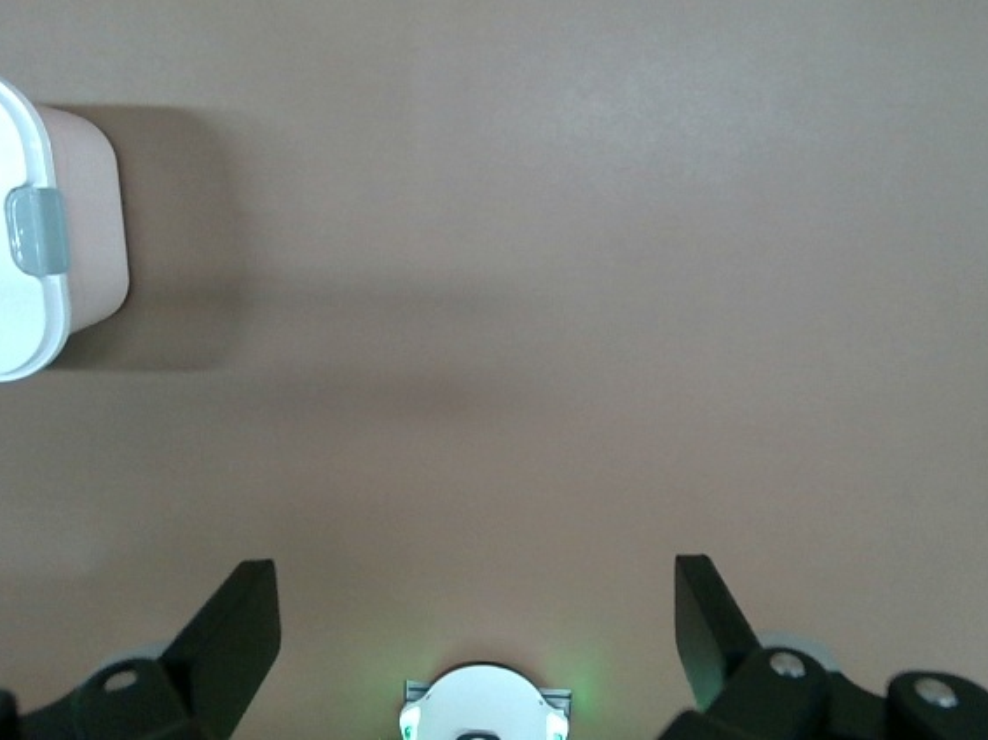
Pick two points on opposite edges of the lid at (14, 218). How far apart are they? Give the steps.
Physical span ≈ 21.9 cm
Endpoints: (14, 89), (14, 377)
Span in the image = 377 − 89 = 288 px
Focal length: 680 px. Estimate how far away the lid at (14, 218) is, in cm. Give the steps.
Distance from the camera = focal length × physical span / span in the image = 680 × 21.9 / 288 = 51.7 cm
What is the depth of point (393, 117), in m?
0.625
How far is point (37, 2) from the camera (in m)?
0.607
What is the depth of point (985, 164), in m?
0.625
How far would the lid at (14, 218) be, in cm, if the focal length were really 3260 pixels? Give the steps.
Distance from the camera = focal length × physical span / span in the image = 3260 × 21.9 / 288 = 247.9 cm
